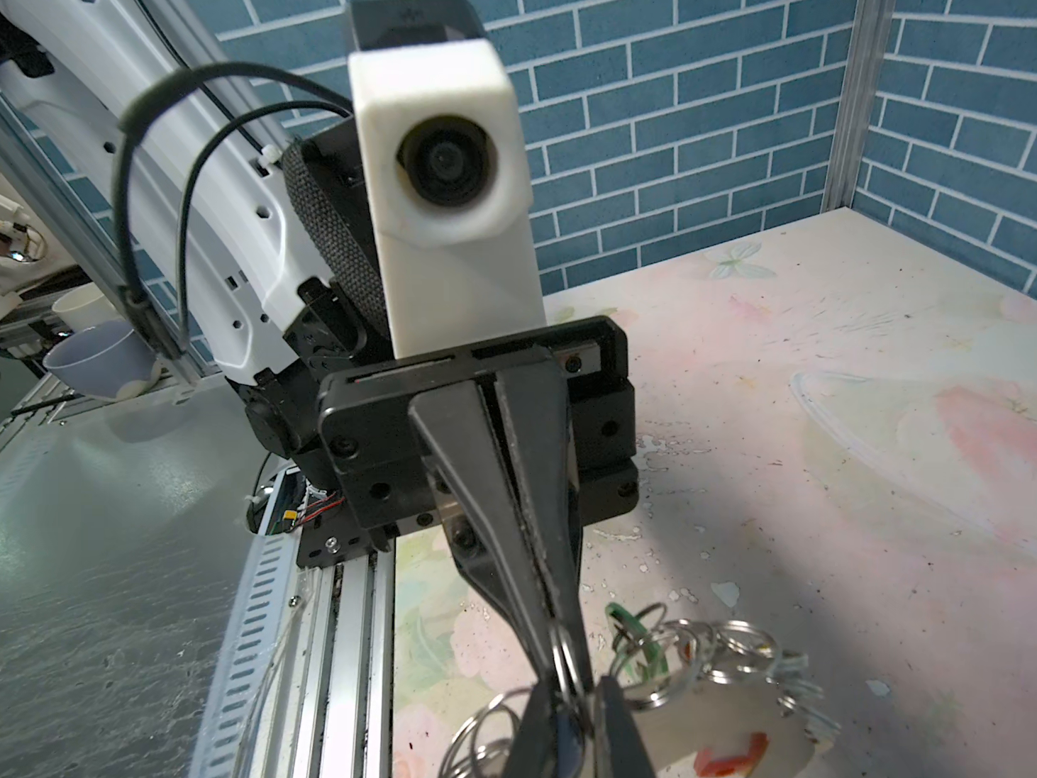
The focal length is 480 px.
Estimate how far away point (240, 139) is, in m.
0.23
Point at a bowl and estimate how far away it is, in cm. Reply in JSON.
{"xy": [106, 362], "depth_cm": 64.5}
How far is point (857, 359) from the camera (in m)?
0.50
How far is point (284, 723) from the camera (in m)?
0.34
